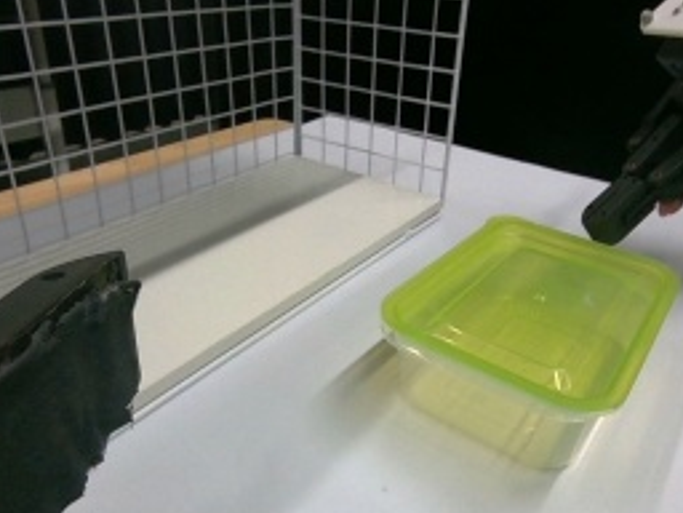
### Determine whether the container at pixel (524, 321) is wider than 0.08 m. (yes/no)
Yes.

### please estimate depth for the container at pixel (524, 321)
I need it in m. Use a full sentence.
From the viewpoint of this photo, the container at pixel (524, 321) is 0.321 m away.

